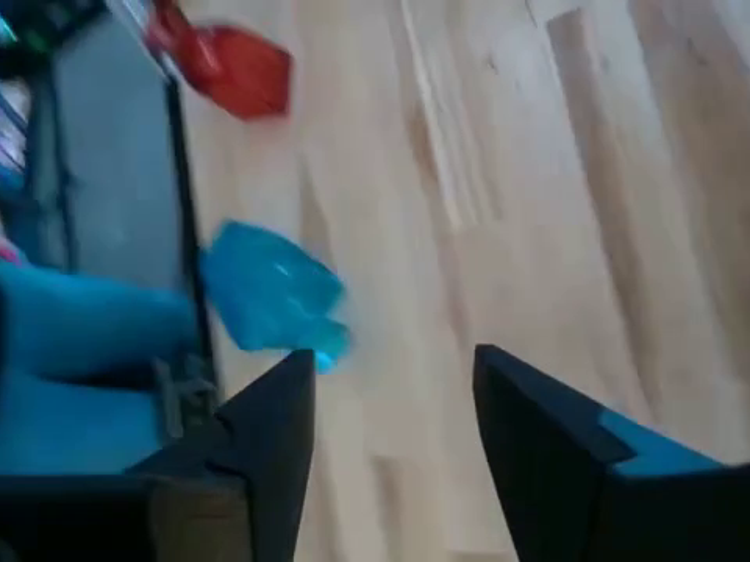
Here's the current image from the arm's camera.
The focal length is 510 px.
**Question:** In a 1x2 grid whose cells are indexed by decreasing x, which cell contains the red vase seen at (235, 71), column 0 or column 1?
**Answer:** column 1

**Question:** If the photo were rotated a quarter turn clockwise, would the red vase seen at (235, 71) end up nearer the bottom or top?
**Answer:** top

